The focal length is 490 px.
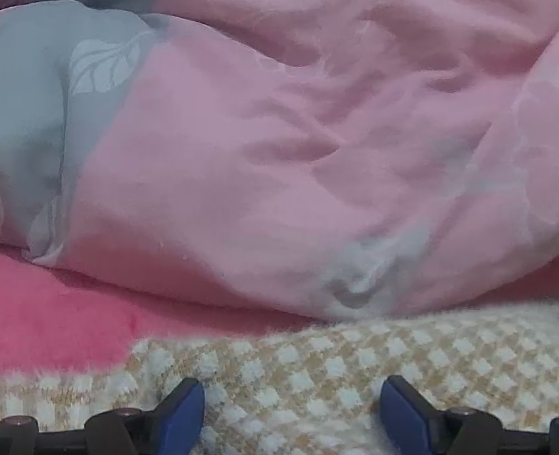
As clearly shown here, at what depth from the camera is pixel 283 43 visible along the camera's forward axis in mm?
271

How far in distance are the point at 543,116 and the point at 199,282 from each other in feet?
0.63

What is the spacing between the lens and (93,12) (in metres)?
0.27

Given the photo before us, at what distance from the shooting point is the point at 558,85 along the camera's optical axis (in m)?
0.23

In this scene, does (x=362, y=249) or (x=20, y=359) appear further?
(x=362, y=249)

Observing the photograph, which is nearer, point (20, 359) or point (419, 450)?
point (419, 450)

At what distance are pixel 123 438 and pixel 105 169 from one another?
0.483 ft

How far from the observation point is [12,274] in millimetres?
208

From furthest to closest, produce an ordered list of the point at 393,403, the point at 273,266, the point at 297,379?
the point at 273,266, the point at 297,379, the point at 393,403

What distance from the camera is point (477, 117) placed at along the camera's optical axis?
0.24 meters

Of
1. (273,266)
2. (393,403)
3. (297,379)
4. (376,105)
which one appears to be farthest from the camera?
(376,105)

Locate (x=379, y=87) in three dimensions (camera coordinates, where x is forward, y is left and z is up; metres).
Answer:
(0.254, -0.053, 0.076)

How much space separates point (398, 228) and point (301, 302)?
0.06 meters

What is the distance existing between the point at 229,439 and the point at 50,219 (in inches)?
5.63

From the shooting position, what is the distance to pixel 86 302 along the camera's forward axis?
201 millimetres

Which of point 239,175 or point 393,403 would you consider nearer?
point 393,403

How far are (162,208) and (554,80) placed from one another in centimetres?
21.8

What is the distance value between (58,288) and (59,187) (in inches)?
1.84

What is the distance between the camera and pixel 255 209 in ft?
0.69

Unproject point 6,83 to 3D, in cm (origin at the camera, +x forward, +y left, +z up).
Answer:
(22.3, 14.4, 7.9)

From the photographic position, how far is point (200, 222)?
203mm

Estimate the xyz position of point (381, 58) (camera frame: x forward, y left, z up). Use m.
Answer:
(0.259, -0.056, 0.095)

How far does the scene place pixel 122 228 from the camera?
0.20m
